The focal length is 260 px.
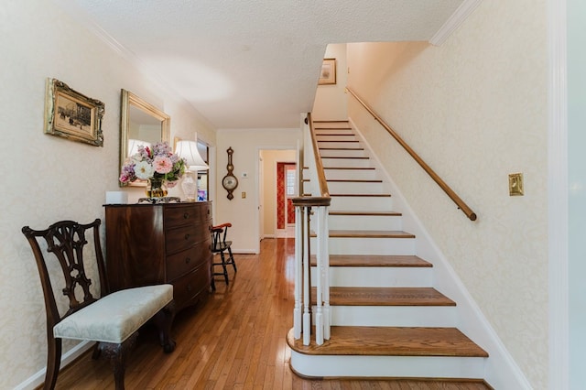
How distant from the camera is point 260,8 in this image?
171cm

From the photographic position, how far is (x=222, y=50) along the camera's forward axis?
223 centimetres

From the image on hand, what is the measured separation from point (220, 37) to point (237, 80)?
2.62 ft

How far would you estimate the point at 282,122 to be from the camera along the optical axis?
4.55 m

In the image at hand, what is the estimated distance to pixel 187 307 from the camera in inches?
93.9

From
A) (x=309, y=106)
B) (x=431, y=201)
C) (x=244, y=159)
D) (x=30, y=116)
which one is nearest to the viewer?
(x=30, y=116)

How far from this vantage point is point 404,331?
1.74 meters

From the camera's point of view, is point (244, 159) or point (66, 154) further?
point (244, 159)

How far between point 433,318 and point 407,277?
35cm

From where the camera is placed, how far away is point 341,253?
2.38 metres

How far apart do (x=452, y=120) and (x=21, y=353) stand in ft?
9.93

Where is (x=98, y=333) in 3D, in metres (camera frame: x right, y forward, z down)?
(-1.02, 1.36, 0.73)

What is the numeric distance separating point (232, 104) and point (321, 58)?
1638 mm

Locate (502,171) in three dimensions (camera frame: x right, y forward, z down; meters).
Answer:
(1.17, 1.44, -0.13)

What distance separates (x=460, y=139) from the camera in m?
1.79

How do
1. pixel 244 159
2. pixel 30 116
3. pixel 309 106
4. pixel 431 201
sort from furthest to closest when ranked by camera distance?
pixel 244 159, pixel 309 106, pixel 431 201, pixel 30 116

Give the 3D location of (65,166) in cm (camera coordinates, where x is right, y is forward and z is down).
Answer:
(-149, 169, -19)

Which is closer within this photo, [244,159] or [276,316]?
[276,316]

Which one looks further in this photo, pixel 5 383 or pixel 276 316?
pixel 276 316

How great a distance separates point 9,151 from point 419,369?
262 centimetres

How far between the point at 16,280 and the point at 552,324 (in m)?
2.68

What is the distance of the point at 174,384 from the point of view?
154 centimetres

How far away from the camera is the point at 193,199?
11.3 feet
